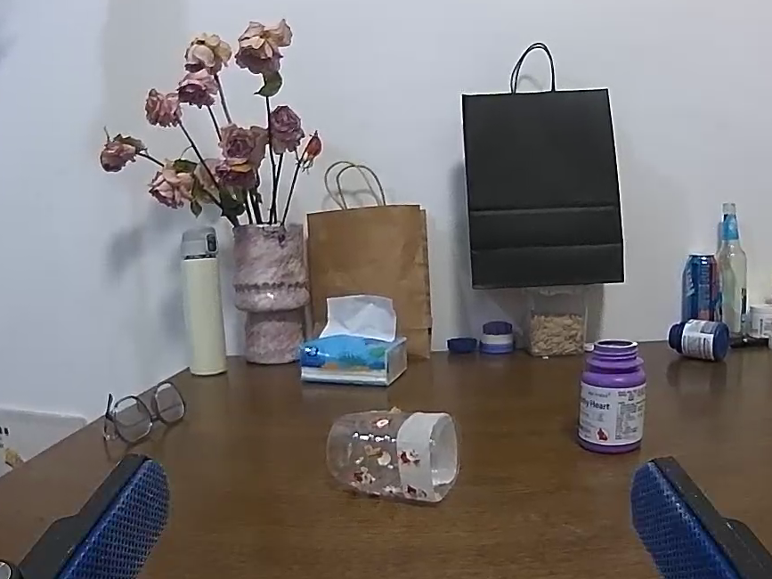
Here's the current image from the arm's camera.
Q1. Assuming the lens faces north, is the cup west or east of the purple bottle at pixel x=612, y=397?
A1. West.

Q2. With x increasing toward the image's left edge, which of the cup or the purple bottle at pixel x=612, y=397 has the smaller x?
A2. The purple bottle.

